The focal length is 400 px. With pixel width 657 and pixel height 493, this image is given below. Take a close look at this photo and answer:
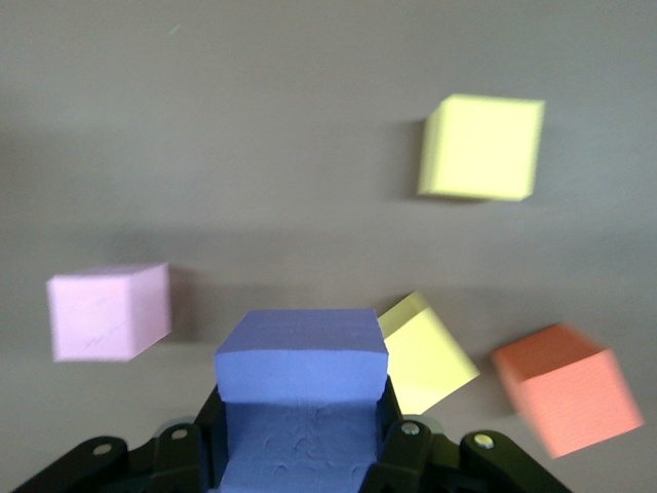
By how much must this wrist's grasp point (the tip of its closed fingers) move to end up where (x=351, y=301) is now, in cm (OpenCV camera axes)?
(2.8, -1.5, 17.2)

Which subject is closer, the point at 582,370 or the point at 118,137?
the point at 582,370

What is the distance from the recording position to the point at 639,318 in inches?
12.62

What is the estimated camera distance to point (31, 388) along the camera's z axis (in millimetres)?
366

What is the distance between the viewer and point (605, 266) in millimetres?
318

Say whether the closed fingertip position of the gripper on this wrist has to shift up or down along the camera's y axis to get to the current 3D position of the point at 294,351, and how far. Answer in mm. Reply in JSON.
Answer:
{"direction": "up", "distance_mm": 26}

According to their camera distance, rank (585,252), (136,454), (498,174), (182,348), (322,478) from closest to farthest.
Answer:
(136,454), (322,478), (498,174), (585,252), (182,348)

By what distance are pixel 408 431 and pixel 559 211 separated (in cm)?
27.3

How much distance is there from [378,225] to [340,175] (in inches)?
2.03

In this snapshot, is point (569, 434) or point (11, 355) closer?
point (569, 434)

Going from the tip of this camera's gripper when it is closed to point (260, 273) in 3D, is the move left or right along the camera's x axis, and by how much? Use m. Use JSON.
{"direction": "left", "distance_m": 0.049}

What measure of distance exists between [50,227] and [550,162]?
427mm

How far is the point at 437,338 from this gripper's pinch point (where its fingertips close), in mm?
139

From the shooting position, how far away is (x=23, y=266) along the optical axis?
35.4 centimetres

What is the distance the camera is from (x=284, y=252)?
33.6cm

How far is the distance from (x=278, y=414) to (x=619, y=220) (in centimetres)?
31.6

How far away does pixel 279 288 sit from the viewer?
13.36 inches

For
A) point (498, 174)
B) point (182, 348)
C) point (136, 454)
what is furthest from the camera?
point (182, 348)

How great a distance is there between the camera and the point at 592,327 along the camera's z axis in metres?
0.324

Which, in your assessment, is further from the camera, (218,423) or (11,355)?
(11,355)

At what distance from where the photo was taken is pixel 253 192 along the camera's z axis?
13.09 inches

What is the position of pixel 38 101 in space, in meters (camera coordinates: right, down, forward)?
(-0.250, -0.126, 0.337)

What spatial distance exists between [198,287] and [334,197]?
140mm

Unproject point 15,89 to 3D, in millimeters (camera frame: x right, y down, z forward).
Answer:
(-269, -136, 337)

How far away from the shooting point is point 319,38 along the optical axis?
1.038 feet

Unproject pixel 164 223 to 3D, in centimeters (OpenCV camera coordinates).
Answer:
(-14.3, -2.1, 34.0)

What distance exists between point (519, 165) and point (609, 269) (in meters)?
0.139
